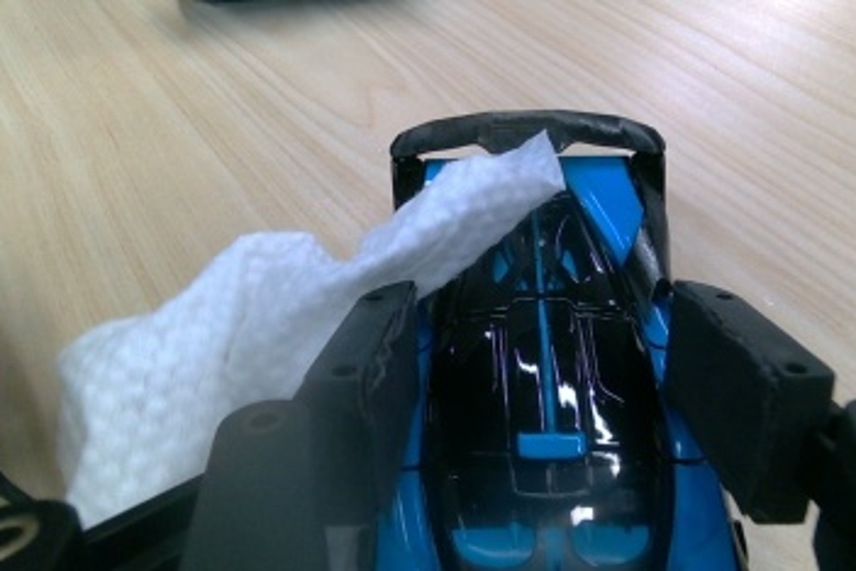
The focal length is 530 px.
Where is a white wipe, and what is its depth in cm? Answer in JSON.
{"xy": [267, 320], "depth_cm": 10.4}
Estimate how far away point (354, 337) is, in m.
0.073
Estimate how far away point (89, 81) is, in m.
0.210
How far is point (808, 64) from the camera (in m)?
0.200
